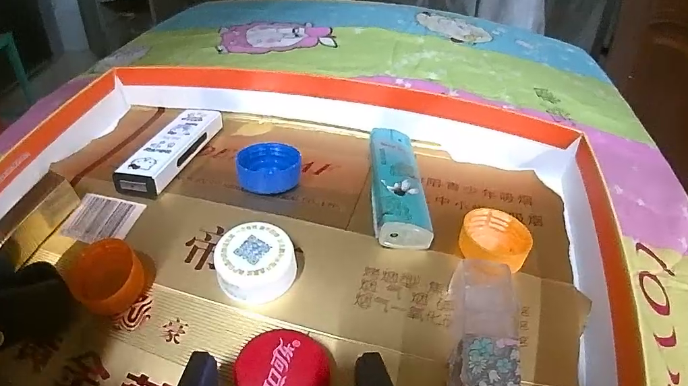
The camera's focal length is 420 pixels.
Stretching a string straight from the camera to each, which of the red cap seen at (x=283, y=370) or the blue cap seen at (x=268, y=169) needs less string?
the red cap

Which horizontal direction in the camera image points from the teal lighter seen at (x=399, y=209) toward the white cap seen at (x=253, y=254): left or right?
left

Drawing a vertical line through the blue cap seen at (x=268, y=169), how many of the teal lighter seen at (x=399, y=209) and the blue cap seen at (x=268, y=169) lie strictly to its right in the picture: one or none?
one

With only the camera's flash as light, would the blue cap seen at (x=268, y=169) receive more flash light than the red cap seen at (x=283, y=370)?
no

